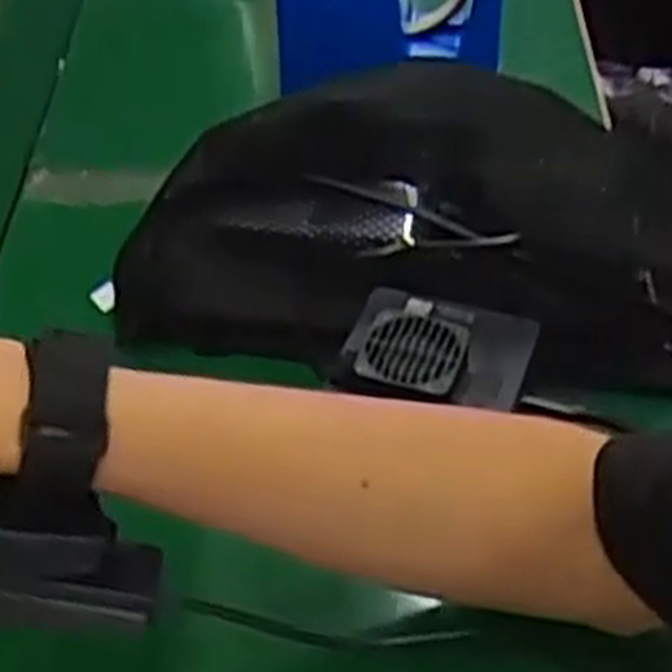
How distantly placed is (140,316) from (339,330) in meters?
0.10

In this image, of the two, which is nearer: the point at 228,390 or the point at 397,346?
the point at 228,390

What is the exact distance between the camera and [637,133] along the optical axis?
1094 mm

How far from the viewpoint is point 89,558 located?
0.34 m

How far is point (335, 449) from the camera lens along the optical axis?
0.37m

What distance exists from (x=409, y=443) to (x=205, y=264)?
0.20m

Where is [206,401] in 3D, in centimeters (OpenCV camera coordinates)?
(-4.2, 2.1, 36.9)

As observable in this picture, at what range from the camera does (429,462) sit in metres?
0.38

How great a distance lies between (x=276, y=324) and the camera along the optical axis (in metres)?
0.55

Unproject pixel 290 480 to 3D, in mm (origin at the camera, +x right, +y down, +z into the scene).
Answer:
(-15, 47, 368)

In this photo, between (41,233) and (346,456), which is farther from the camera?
(41,233)

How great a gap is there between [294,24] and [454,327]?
280 mm

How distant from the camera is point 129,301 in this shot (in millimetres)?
558

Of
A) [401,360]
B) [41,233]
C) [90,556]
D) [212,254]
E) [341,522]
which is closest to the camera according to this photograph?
[90,556]

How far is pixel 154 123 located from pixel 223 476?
690 mm

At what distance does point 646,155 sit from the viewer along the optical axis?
3.596 feet

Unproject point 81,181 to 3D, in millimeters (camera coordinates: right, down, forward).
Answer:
(-148, -89, 669)

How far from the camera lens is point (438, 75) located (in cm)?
58.9

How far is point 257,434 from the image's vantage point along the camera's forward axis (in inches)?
14.44

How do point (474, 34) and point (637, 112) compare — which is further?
point (637, 112)

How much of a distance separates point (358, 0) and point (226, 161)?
0.17 metres

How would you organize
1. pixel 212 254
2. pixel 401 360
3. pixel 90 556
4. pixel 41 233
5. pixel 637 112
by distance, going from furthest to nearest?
pixel 637 112 > pixel 41 233 > pixel 212 254 > pixel 401 360 > pixel 90 556

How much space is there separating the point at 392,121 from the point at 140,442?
27.2 centimetres
